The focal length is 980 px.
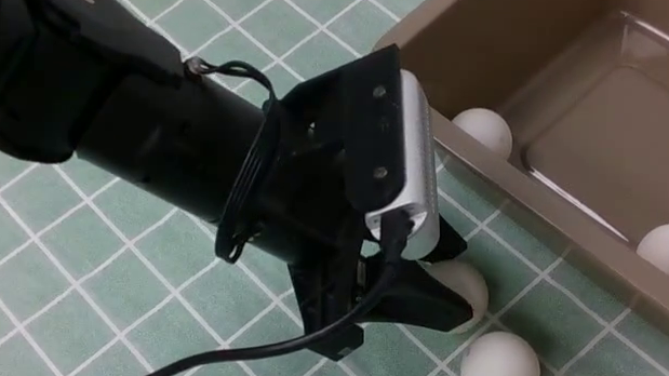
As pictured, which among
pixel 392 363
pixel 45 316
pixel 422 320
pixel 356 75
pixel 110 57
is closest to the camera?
pixel 110 57

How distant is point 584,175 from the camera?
1.915 feet

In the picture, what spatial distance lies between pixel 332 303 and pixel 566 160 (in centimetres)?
23.1

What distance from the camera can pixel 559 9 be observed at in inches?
24.27

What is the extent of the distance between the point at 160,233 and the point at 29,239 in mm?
85

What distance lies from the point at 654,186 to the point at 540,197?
0.132m

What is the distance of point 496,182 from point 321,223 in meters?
0.101

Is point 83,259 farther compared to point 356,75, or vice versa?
point 83,259

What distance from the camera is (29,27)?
1.202 ft

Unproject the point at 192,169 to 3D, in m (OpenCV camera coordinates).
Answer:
(-0.058, -0.008, 0.403)

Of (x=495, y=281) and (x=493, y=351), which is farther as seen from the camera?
(x=495, y=281)

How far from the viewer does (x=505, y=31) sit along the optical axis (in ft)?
1.950

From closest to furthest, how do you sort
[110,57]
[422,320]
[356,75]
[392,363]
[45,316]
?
[110,57]
[356,75]
[422,320]
[392,363]
[45,316]

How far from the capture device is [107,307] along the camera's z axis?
0.586 m

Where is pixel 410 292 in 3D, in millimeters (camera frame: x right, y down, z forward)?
(35, 48, 450)

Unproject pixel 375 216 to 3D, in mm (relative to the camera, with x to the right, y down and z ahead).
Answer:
(17, 12, 394)

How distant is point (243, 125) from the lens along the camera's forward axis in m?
0.416

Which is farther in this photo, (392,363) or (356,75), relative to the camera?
(392,363)

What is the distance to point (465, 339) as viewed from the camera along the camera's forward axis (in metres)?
0.534

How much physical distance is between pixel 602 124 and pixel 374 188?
0.259 m

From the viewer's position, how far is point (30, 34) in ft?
1.202

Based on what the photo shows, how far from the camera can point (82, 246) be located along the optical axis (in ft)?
2.017

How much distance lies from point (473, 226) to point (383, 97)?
190 mm
